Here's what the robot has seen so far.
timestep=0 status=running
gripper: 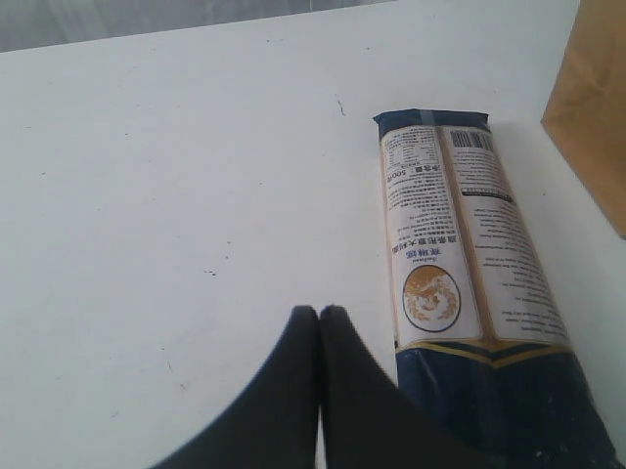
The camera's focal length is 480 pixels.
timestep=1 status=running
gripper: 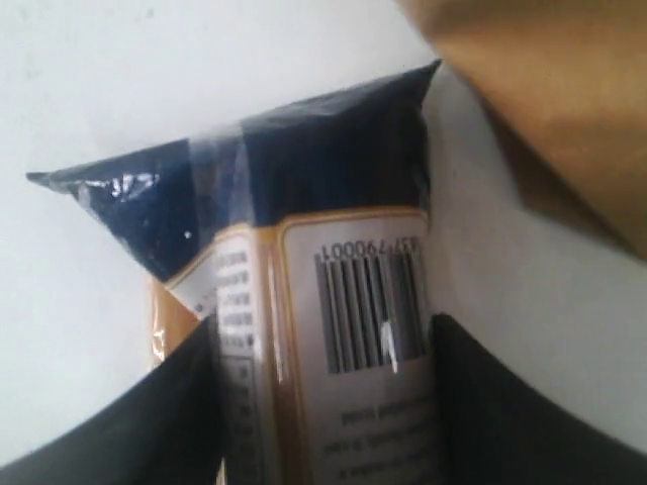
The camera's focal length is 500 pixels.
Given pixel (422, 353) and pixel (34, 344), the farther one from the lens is pixel (34, 344).
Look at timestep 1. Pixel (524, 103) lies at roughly 12 cm from the camera.
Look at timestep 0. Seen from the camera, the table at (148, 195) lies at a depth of 41 cm.
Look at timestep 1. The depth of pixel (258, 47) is 14 cm.
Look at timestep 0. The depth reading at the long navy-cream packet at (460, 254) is 27 cm.
